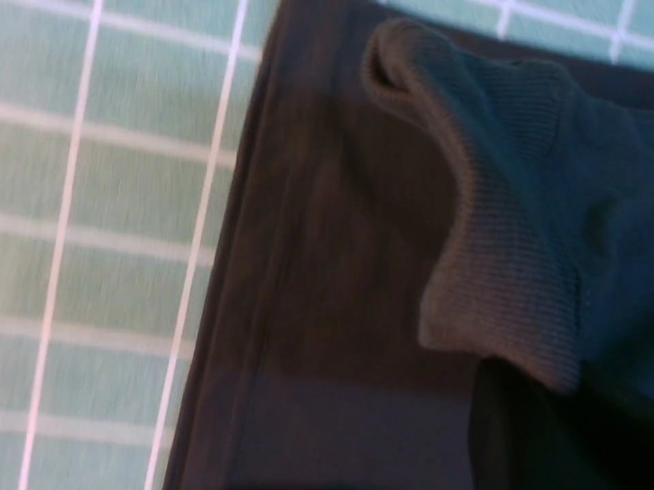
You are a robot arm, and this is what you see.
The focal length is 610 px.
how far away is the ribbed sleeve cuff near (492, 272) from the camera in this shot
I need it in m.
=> about 0.110 m
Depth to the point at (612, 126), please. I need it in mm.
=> about 238 mm
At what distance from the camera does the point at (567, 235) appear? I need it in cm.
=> about 23.6 cm
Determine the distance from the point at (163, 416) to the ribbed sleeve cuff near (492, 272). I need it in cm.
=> about 16.8 cm
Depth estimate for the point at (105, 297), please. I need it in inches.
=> about 8.7 in
